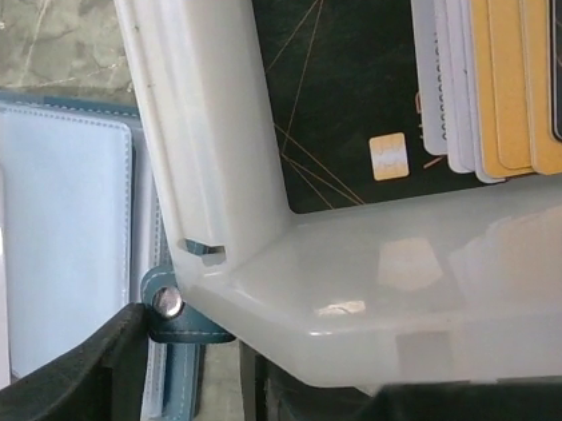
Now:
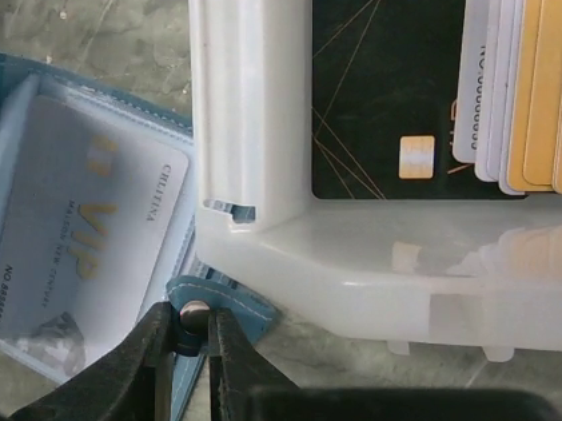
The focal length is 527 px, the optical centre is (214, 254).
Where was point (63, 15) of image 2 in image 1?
[1, 25]
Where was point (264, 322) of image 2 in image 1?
hidden
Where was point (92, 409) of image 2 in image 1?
on the gripper
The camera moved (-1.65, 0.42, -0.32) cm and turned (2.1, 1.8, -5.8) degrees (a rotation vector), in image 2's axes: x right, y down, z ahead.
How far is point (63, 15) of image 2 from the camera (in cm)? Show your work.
Match in image 1: (1, 25)
Lens distortion: small
Corrected for the turn = (1, 25) rotated by (-2.1, -1.8, 5.8) degrees = (8, 24)
Shift in x = 8 - 63 = -55 px
Pixels from centre = 8 - 214 = -206 px
Depth = (focal length * move right - pixels from centre * move ahead) / shift = (527 * (-1.65) - (-206) * (-0.32)) / (-55) = (-869.55 - 65.92) / (-55) = -935.47 / (-55) = 17.0 cm
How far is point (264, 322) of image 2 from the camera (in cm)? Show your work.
Match in image 1: hidden, so can't triangulate
Estimated depth ~ 16.6 cm
